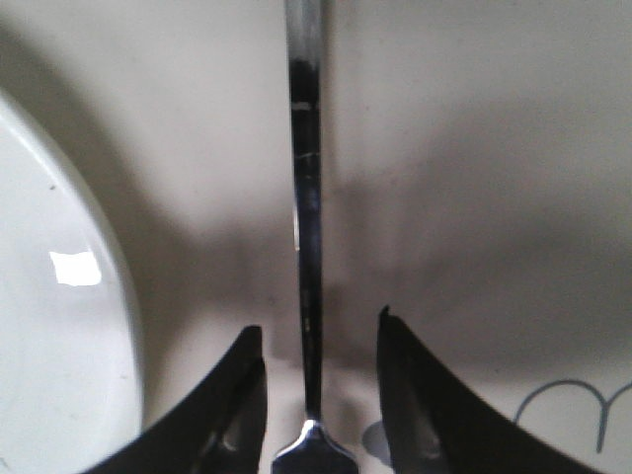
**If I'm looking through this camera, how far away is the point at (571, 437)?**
Approx. 136 mm

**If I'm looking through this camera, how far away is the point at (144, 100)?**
Approx. 118 mm

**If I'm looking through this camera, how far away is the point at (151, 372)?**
Approx. 140 mm

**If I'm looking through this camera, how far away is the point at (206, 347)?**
Approx. 137 mm

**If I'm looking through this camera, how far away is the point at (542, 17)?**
Approx. 110 mm

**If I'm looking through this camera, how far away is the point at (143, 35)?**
Approx. 114 mm

